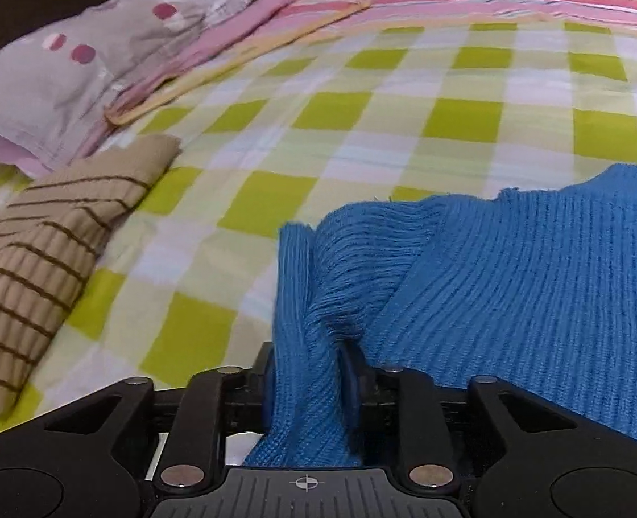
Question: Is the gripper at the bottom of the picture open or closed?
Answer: The gripper is closed on some fabric.

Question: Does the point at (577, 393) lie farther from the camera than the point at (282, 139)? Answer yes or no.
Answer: no

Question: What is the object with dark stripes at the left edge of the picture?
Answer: It looks like a beige pillow or folded cloth with dark stripes.

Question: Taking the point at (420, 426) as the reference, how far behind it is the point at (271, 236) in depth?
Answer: Close to 0.20m.

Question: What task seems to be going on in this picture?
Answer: Handling or folding a knitted garment

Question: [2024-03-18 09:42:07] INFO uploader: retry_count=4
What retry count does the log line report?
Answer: The log line reports a retry count of 4.

